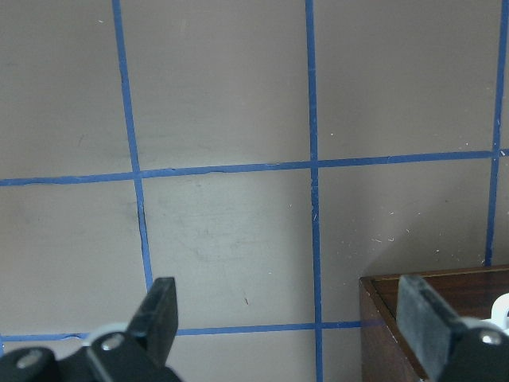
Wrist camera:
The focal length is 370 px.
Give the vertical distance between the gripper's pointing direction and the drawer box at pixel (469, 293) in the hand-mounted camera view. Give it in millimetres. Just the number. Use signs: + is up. -148
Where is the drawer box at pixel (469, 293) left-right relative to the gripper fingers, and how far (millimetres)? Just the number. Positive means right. +240
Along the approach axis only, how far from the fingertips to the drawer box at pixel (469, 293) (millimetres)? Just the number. 280
